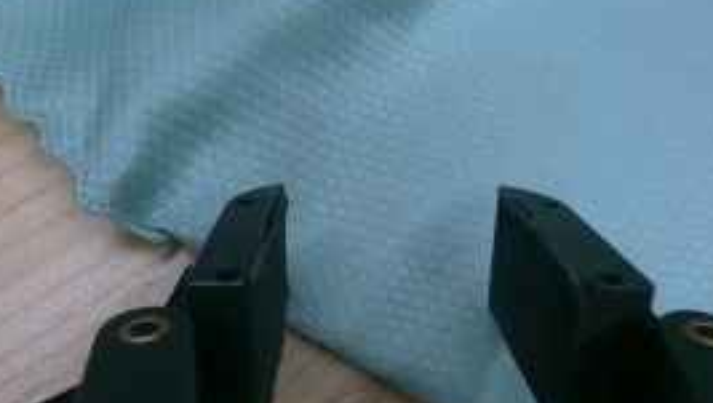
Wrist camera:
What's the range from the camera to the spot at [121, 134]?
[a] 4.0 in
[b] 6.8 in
[a]
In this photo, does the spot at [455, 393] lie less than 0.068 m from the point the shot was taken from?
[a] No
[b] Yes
[a]
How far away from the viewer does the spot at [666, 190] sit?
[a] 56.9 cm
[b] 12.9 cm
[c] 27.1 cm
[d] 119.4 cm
[b]
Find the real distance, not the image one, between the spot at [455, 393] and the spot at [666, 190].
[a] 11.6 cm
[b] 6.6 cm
[b]
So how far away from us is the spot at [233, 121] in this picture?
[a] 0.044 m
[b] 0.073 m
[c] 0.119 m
[c]
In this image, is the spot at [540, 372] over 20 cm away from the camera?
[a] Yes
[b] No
[b]
